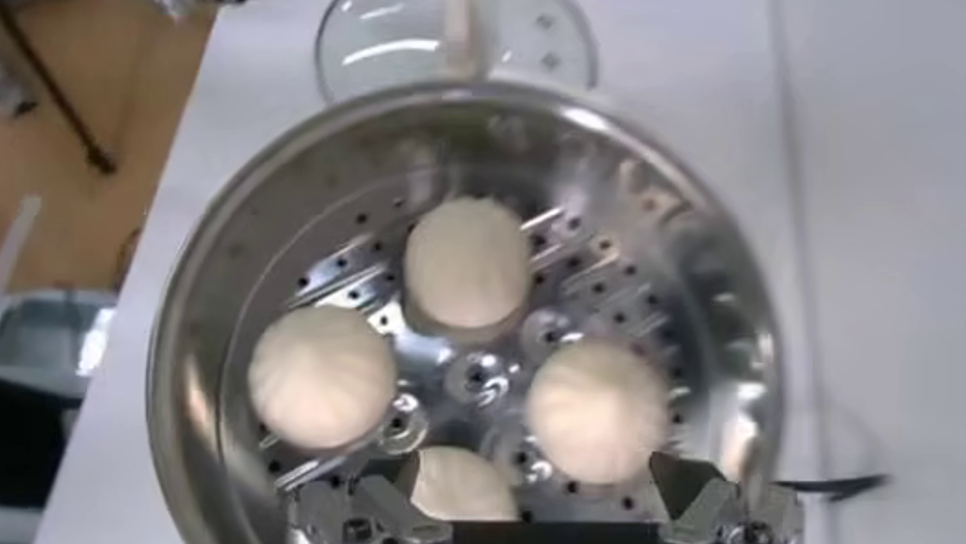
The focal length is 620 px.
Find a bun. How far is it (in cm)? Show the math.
Location: (467, 265)
Edges: (467, 197), (467, 328)
Apparent span = 328 − 197 = 131 px
Actual span ≈ 7.5 cm
Depth = focal length × actual span / apparent span = 620 × 7.5 / 131 = 35.5 cm
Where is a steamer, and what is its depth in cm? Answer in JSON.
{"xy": [187, 350], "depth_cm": 29.4}
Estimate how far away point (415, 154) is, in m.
0.38
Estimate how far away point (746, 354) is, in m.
0.30
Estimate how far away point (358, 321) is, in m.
0.32
